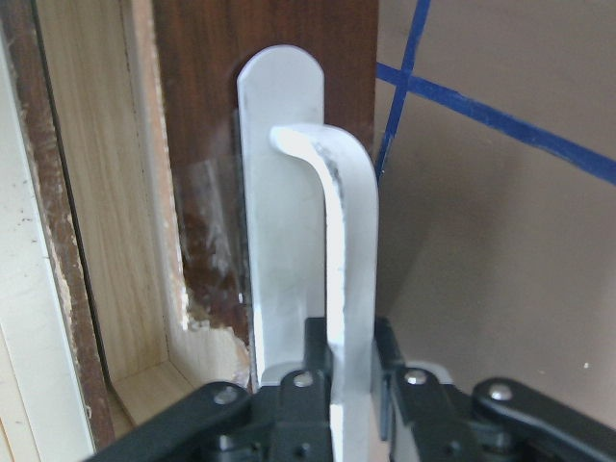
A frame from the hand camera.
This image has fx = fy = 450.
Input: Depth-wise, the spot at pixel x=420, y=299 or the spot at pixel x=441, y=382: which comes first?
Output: Should be the spot at pixel x=441, y=382.
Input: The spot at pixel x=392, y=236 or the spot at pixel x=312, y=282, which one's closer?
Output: It looks like the spot at pixel x=312, y=282 is nearer.
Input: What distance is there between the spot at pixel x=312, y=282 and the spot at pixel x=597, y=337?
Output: Looks like 16.6 centimeters.
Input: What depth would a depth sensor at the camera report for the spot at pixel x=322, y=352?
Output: Around 12.6 centimeters.
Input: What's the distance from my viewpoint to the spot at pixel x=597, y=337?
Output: I'd estimate 22.5 centimeters.
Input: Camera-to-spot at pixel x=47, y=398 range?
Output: The depth is 24.3 centimeters.
